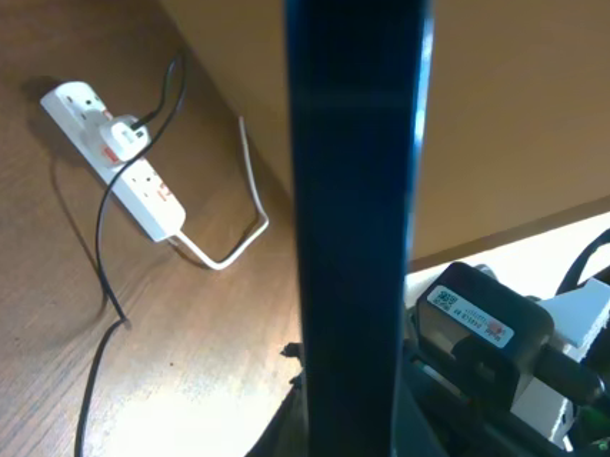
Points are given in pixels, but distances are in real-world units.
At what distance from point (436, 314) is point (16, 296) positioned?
0.403 meters

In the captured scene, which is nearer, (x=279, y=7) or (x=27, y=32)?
(x=27, y=32)

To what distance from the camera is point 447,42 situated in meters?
0.770

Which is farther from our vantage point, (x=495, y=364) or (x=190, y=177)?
(x=190, y=177)

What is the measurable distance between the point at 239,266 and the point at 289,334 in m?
0.150

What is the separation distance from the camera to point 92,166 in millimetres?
565

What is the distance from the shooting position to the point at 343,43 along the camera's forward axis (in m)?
0.042

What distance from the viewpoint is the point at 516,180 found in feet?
2.800

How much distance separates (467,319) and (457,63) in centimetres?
73.9

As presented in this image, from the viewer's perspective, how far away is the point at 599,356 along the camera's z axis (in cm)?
21.0

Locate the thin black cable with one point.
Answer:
(107,289)

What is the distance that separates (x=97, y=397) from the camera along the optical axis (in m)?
0.459

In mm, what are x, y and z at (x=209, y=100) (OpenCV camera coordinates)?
(-173, -236, 876)

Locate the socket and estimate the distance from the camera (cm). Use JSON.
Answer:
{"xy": [147, 193], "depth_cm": 58.8}

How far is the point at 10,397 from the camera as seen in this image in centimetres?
39.8

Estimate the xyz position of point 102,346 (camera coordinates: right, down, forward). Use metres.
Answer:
(-0.198, 0.116, 0.485)

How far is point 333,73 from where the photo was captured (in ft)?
0.140

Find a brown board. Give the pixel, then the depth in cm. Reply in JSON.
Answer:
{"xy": [546, 90], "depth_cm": 76.4}

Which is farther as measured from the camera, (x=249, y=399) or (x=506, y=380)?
(x=249, y=399)

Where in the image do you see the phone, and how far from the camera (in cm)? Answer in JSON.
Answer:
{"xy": [352, 176], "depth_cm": 4.7}

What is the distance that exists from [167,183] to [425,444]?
2.146 ft
